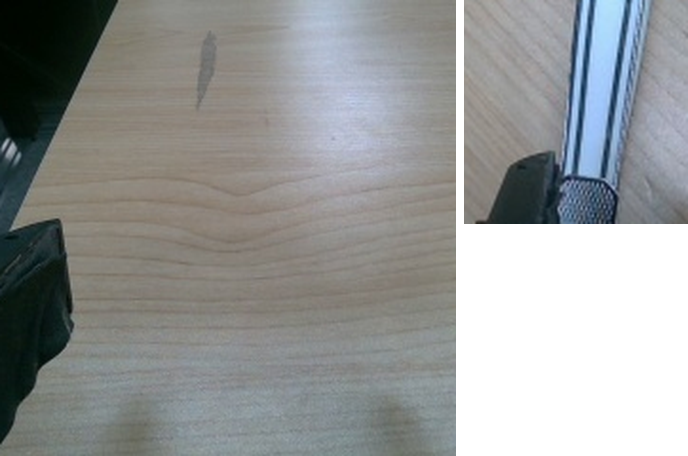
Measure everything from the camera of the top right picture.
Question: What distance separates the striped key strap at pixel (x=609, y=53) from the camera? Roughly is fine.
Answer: Approximately 12 centimeters.

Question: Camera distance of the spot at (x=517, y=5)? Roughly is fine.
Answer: Approximately 15 centimeters.

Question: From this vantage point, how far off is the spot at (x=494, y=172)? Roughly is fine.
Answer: Approximately 13 centimeters.

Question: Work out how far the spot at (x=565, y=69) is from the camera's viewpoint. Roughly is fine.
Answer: Approximately 14 centimeters.

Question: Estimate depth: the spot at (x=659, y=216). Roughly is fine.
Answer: Approximately 12 centimeters.

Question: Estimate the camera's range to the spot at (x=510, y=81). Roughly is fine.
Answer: Approximately 14 centimeters.

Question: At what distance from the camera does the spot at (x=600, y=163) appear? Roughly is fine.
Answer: Approximately 12 centimeters.

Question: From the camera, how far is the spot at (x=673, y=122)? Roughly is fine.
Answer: Approximately 13 centimeters.

